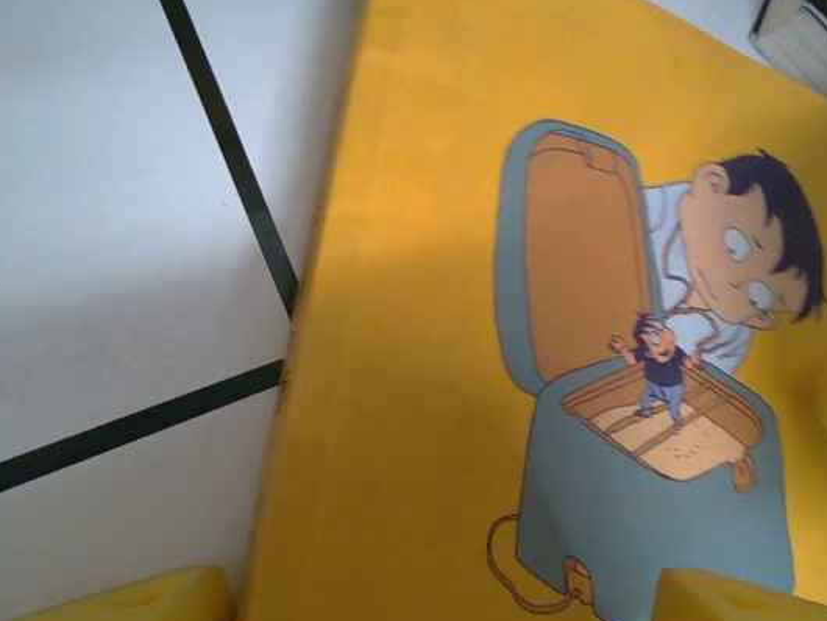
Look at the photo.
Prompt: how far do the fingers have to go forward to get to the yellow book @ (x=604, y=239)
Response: 46 mm

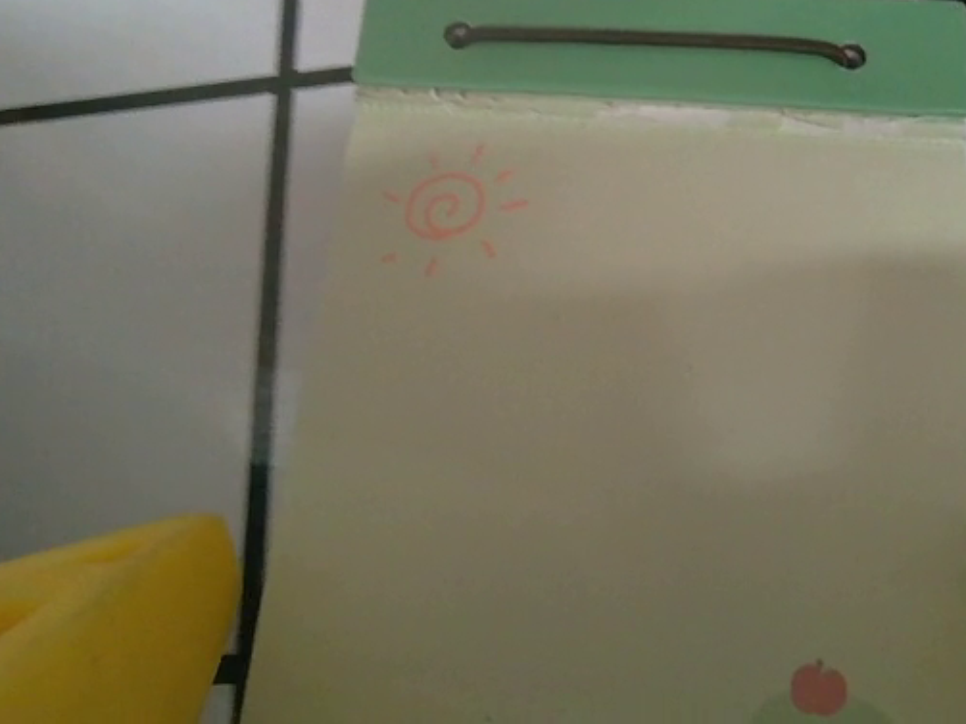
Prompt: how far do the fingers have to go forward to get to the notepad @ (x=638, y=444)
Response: 11 mm

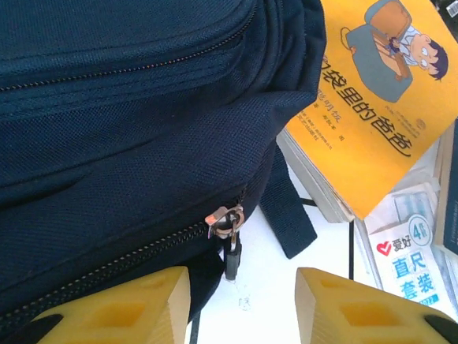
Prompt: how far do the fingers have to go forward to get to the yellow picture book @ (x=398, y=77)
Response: 174 mm

